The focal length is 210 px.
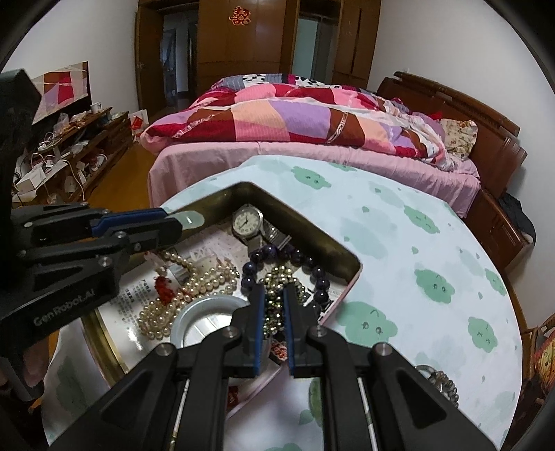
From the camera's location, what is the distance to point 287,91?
0.904 metres

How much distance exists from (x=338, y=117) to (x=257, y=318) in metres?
0.951

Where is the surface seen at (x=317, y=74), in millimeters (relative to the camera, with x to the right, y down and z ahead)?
(784, -2715, 2718)

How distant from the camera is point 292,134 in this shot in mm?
760

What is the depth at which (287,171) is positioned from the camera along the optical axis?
1.041ft

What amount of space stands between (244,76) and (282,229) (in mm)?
1964

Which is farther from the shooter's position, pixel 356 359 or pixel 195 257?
pixel 195 257

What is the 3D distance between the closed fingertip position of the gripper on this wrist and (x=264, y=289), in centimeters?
1.2

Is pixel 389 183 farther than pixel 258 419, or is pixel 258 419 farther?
pixel 389 183

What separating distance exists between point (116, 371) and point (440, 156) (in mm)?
1439

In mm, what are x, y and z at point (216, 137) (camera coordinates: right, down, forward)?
(-203, -372, 722)

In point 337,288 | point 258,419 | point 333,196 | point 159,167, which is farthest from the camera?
point 159,167

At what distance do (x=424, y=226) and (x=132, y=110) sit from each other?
3.393 meters

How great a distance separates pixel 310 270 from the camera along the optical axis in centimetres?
20.3

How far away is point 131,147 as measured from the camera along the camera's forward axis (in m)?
1.772

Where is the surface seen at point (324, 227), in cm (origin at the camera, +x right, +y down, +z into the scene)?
(6.4, -1.1, 25.0)

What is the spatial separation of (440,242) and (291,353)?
303mm

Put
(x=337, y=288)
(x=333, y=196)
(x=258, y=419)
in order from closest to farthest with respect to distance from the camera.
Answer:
(x=258, y=419), (x=337, y=288), (x=333, y=196)

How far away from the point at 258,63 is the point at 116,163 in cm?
233.0

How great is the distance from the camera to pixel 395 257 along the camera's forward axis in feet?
0.739

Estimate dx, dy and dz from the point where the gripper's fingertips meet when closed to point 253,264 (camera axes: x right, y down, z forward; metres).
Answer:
(-0.016, -0.012, 0.058)

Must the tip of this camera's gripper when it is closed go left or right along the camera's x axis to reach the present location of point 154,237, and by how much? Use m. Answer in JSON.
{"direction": "left", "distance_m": 0.071}

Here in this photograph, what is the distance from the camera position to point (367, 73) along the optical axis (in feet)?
7.819

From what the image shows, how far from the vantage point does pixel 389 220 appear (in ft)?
0.878

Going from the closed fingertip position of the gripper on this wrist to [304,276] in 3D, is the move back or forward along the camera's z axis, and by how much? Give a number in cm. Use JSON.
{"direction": "forward", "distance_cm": 7.1}

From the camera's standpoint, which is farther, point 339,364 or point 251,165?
point 251,165

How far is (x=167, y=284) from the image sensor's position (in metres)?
0.164
